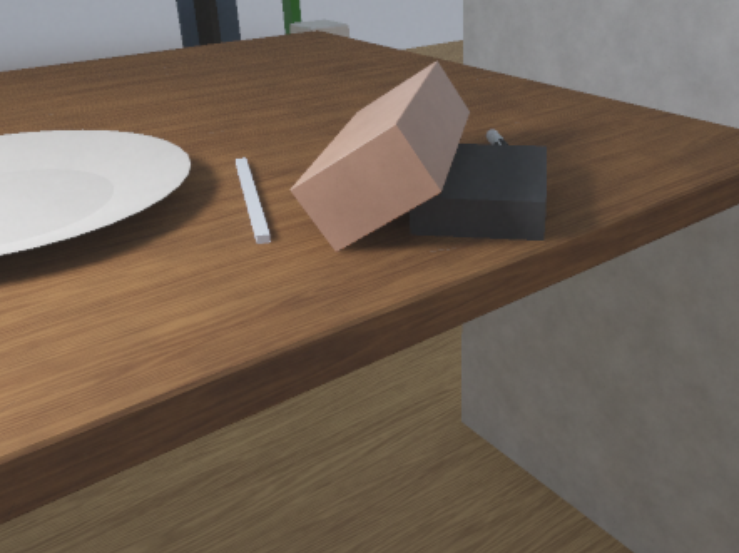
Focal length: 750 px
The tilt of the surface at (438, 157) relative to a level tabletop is 57°.
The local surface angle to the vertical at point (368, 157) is 0°.
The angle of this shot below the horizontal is 27°.
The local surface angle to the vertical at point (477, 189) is 90°.
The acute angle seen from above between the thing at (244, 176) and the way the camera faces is 12°.
